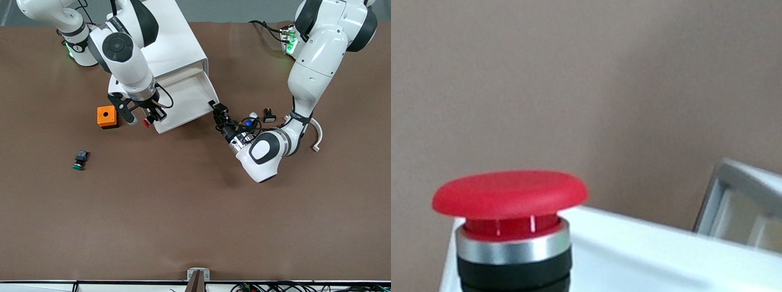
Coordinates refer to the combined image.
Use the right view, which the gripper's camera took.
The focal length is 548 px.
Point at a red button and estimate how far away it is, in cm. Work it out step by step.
Pixel: (510, 196)
Edges: (437, 209), (582, 203)
Apparent size = √((582 - 437)² + (209 - 203)²) = 145 px
Actual size ≈ 3.6 cm
Distance = focal length × actual size / apparent size = 548 × 3.6 / 145 = 13.6 cm
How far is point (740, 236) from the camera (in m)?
0.306
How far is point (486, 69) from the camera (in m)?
0.361
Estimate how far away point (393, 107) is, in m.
0.367
